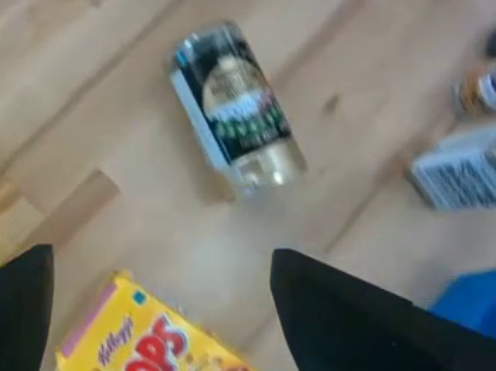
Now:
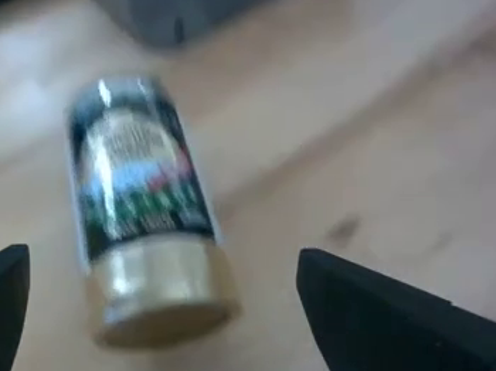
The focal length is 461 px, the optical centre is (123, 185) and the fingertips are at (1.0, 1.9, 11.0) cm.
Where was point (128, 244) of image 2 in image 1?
[257, 150]
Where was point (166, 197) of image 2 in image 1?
[270, 116]
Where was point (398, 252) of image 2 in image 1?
[360, 113]
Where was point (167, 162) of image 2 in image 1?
[263, 90]
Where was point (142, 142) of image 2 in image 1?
[246, 79]
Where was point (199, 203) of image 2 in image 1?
[281, 114]
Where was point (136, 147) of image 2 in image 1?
[244, 83]
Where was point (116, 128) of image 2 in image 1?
[228, 70]
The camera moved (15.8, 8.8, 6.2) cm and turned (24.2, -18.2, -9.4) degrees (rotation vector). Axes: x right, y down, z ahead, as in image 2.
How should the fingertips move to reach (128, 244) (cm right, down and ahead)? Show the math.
Match in image 1: (257, 150)
Lens distortion: small
Without the rotation = (257, 150) rotated by (-24.2, 18.2, 9.4) degrees = (446, 408)
Shift in x = 446 - 128 = 318 px
Pixels from centre = 446 - 123 = 323 px
Depth = (focal length * move right - pixels from centre * move ahead) / shift = (461 * 15.8 - 323 * 6.2) / 318 = (7283.8 - 2002.6) / 318 = 5281.2 / 318 = 16.6 cm
Right of the camera = (x - centre x) * depth / focal length = (128 - 123) * 16.6 / 461 = 0.2 cm
Down from the camera = (y - centre y) * depth / focal length = (244 - 185) * 16.6 / 461 = 2.1 cm
Offset = (right, down, depth) - fingertips = (0.2, 2.1, 16.6) - (1.0, 1.9, 11.0) = (-0.8, 0.2, 5.6) cm
Between the fingers? no
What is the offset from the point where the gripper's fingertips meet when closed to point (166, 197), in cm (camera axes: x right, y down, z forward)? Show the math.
Match in image 1: (270, 116)
Lens distortion: small
Without the rotation = (270, 116) rotated by (-24.2, 18.2, 9.4) degrees = (463, 367)
Shift in x = 463 - 166 = 297 px
Pixels from centre = 463 - 123 = 340 px
Depth = (focal length * move right - pixels from centre * move ahead) / shift = (461 * 15.8 - 340 * 6.2) / 297 = (7283.8 - 2108) / 297 = 5175.8 / 297 = 17.4 cm
Right of the camera = (x - centre x) * depth / focal length = (166 - 123) * 17.4 / 461 = 1.6 cm
Down from the camera = (y - centre y) * depth / focal length = (197 - 185) * 17.4 / 461 = 0.5 cm
Offset = (right, down, depth) - fingertips = (1.6, 0.5, 17.4) - (1.0, 1.9, 11.0) = (0.6, -1.4, 6.4) cm
Between the fingers? no
